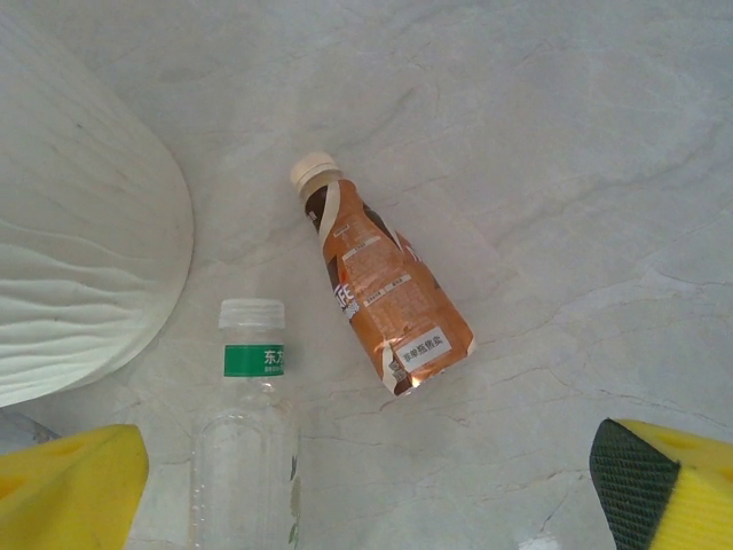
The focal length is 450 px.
Prompt: If I want the fingers aimed exactly at the yellow cap, how do I shift them without going forward, in mm?
Response: left 34 millimeters, up 8 millimeters

Prompt: How much more forward travel do the fingers need to be level with the yellow cap, in mm?
Response: about 234 millimeters

Prompt: The brown-wrapped bottle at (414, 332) within 300 millimeters of the fingers' ends?
Response: yes

